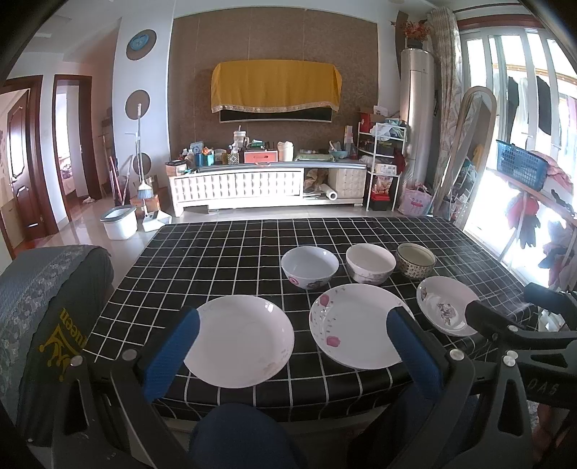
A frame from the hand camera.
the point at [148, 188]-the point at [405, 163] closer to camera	The point at [148, 188]
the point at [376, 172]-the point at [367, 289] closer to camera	The point at [367, 289]
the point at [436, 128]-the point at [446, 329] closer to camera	The point at [446, 329]
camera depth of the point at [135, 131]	1.60 meters
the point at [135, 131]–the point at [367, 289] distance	2.41 meters
